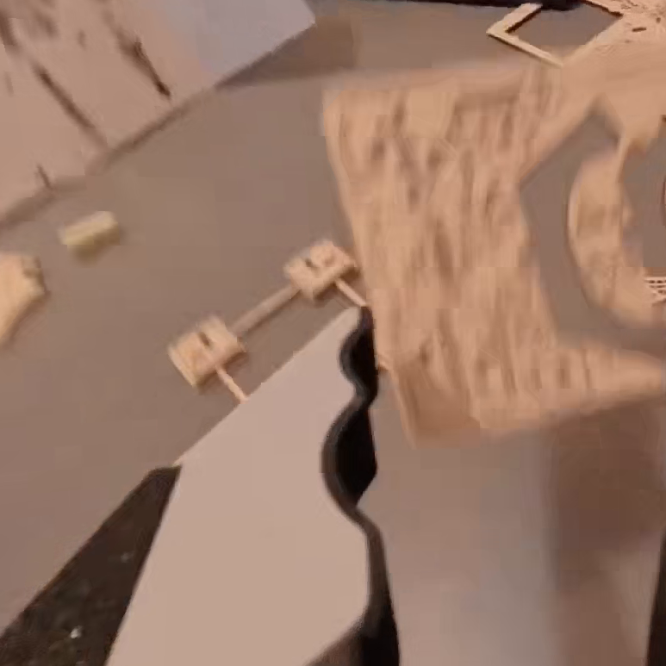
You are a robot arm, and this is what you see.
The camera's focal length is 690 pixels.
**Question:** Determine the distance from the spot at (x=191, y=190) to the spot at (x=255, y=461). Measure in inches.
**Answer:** 12 inches

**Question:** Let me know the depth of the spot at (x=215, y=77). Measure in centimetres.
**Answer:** 45 centimetres

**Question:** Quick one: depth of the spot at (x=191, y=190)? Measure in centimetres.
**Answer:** 39 centimetres

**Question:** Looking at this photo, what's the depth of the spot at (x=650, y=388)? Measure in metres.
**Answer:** 0.15 metres

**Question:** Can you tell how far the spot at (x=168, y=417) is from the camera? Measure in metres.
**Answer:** 0.30 metres

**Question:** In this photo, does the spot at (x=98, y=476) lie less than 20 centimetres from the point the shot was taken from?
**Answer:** No

